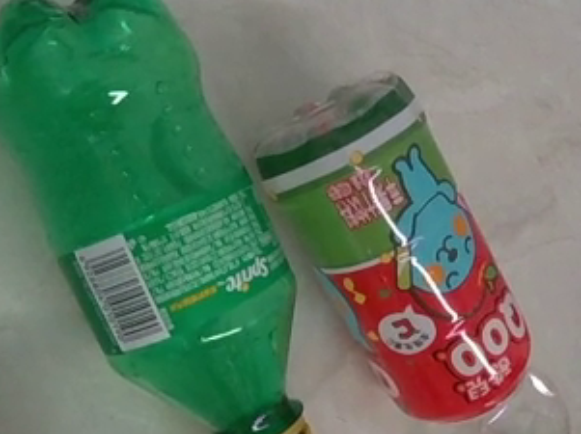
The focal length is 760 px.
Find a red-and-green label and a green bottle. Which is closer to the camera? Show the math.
Red-and-green label: pixel (421, 288), depth ≈ 25.7 cm
Green bottle: pixel (141, 201), depth ≈ 20.4 cm
Depths: 20.4 < 25.7
Answer: green bottle
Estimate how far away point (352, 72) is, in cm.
33.2
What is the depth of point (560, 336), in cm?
39.2
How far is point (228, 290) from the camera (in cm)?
21.1
